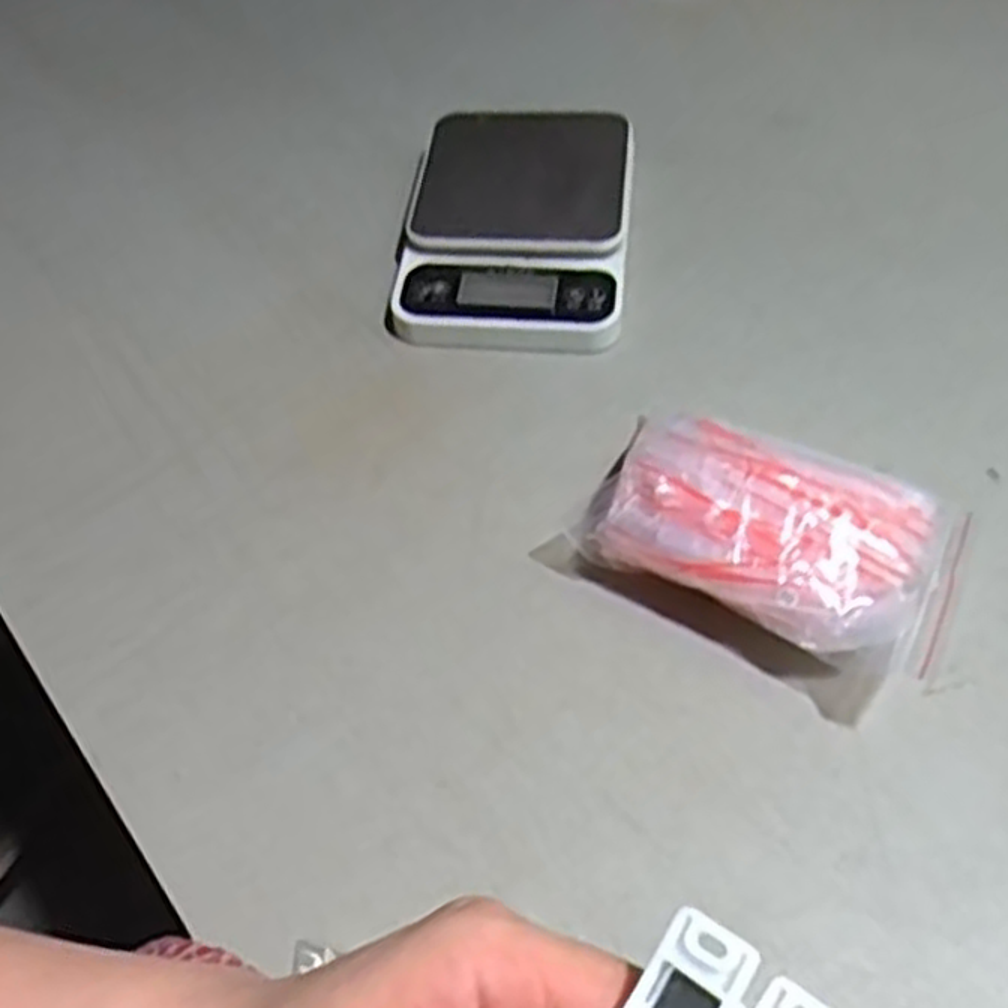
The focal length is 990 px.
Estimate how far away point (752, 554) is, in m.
0.477
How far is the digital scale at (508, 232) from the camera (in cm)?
68.1
